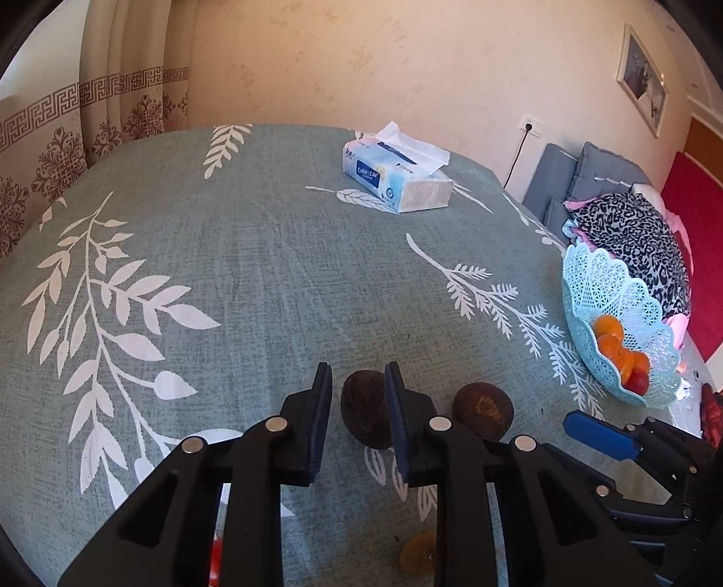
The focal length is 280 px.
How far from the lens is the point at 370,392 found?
0.128 metres

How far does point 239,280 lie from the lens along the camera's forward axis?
0.194 m

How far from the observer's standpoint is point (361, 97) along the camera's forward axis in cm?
88.0

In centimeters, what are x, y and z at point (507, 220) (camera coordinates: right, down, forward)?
(22.5, -11.3, 38.2)

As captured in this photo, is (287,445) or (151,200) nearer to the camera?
(287,445)

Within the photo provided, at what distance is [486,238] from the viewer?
320mm

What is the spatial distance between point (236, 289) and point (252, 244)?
51mm

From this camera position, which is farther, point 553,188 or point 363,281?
point 553,188

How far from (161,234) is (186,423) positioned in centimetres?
17.6

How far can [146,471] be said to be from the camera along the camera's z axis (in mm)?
90

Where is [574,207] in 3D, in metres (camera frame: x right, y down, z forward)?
(1.147, -0.472, 1.143)

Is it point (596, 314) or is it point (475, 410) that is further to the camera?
point (596, 314)

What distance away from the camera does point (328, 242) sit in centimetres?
24.4

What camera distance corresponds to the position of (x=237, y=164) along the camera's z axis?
1.046ft

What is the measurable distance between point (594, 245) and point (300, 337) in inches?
59.44

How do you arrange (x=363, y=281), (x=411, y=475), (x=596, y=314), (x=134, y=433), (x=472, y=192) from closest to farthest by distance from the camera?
(x=411, y=475) → (x=134, y=433) → (x=363, y=281) → (x=596, y=314) → (x=472, y=192)

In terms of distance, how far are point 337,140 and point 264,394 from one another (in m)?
0.400

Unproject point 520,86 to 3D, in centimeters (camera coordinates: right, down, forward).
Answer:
(76.2, -99.2, 90.8)

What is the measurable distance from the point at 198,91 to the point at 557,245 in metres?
1.150

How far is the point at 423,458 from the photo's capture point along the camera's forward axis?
6.8 centimetres

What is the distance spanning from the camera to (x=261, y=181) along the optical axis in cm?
30.0

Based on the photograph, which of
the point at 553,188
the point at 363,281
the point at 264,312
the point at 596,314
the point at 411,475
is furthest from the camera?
the point at 553,188

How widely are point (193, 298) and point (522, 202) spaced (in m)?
1.721
